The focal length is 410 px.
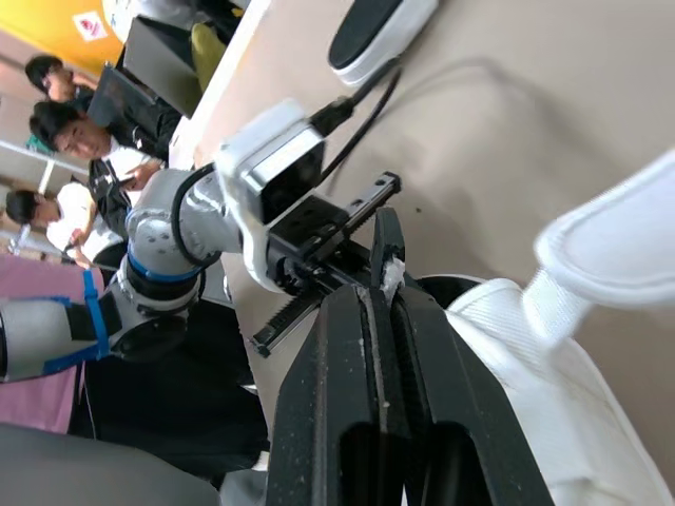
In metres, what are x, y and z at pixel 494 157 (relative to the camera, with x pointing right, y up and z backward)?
(0.082, 0.052, -0.219)

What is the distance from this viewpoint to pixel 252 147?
0.560 ft

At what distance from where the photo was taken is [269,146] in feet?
0.567

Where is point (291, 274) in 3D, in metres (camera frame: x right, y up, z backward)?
(-0.026, -0.011, -0.228)

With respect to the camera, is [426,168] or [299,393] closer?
[299,393]

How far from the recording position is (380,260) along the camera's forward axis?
0.304ft

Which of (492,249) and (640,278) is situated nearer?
(640,278)

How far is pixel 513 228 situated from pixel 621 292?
9.2 cm

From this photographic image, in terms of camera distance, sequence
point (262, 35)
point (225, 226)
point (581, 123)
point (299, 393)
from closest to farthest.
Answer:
point (299, 393), point (581, 123), point (225, 226), point (262, 35)

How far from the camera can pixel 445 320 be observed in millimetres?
74

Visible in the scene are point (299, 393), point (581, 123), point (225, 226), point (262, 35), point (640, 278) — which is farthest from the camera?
point (262, 35)

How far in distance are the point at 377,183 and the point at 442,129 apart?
5.7 cm

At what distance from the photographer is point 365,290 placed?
0.082 m

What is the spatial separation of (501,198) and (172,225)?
0.200 meters

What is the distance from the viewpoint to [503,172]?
0.211 m

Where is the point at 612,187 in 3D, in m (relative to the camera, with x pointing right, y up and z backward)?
(0.112, 0.028, -0.168)

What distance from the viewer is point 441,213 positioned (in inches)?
9.19

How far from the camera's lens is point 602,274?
0.112 meters

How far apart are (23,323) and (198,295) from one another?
0.128 m

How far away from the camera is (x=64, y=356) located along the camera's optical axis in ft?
1.047

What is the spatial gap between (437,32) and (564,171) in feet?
0.525

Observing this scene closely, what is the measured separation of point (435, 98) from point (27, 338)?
1.109 feet
